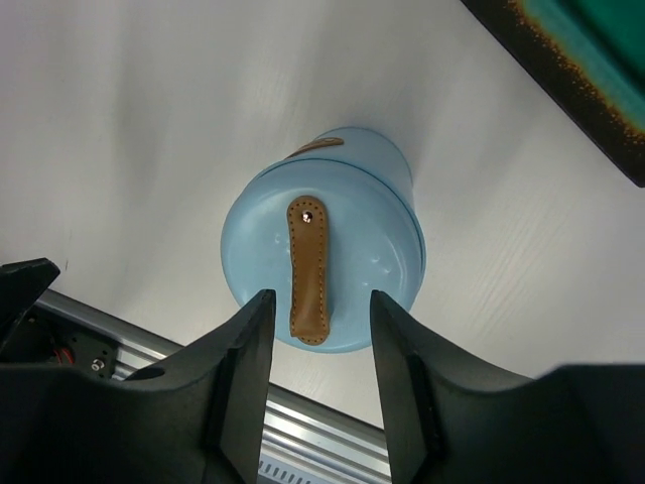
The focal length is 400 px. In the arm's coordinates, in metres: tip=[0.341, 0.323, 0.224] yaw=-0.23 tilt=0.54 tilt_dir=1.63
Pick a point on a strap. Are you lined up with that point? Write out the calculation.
Strap: at (305, 212)
Going straight down, the gripper lands at: (338, 254)
Offset right in the image ≈ -0.015 m
Offset up in the image ≈ 0.021 m
Image right, in the arm's axes = (cos(yaw), sin(yaw)) = (cos(-0.23), sin(-0.23)) = (0.974, -0.228)
Image up, in the arm's axes = (-sin(yaw), cos(yaw)) = (0.228, 0.974)
Move = offset right × image right + offset up × image up = -0.015 × (0.974, -0.228) + 0.021 × (0.228, 0.974) = (-0.010, 0.024) m
New position = tip + move = (0.341, 0.323) + (-0.010, 0.024) = (0.331, 0.347) m
Distance to move = √((-0.010)² + 0.024²) = 0.026 m
Lined up (within 0.02 m)? 0.026 ≥ 0.02, so no
